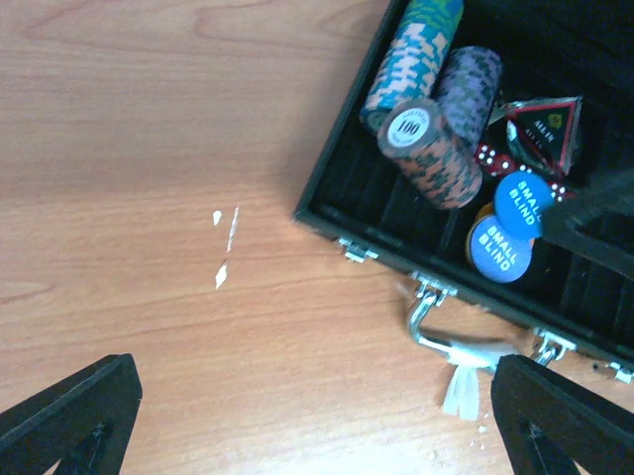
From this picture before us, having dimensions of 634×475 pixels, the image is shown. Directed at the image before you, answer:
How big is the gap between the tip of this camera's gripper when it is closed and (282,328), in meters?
0.160

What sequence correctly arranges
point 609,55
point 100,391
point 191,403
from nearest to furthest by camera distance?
1. point 100,391
2. point 191,403
3. point 609,55

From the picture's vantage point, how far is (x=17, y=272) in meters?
0.227

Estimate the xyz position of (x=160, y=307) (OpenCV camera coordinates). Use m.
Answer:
(-0.094, 0.042, 0.239)

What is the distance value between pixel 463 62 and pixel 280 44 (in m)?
0.130

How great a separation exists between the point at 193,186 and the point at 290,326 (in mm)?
112

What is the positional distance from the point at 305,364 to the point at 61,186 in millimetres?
190

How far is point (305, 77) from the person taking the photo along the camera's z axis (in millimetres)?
282

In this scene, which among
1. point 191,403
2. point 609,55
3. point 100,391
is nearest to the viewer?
point 100,391

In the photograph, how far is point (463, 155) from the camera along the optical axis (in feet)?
0.766

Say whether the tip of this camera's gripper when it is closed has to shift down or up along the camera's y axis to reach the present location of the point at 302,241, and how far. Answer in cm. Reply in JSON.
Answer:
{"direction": "up", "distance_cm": 3.3}

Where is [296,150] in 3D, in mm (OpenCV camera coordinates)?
(-12, -62, 272)

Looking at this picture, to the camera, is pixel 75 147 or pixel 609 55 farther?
pixel 609 55

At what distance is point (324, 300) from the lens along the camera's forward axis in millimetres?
260

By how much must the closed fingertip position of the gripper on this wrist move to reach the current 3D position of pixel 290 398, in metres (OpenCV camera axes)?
(-0.015, 0.067, 0.151)

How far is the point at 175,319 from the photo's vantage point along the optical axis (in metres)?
0.240

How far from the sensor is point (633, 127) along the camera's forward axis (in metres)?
0.311

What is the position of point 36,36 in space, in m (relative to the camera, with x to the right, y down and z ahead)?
(-0.180, -0.132, 0.249)

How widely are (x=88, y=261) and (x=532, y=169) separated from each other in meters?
0.311

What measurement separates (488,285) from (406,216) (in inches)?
2.75

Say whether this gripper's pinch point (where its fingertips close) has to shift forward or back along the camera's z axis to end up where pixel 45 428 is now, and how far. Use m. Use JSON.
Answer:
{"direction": "back", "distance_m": 0.031}

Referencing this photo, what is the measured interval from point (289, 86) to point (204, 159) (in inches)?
3.24

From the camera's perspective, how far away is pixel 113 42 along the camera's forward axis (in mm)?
259

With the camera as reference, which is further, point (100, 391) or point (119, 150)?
point (119, 150)

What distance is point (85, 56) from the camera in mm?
254

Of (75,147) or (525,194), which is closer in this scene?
(75,147)

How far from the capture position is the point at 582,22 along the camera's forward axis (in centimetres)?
27.9
